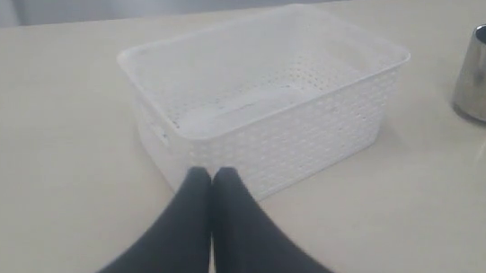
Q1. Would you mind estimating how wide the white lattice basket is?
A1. 0.242m.

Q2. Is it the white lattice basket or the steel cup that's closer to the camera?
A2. The steel cup.

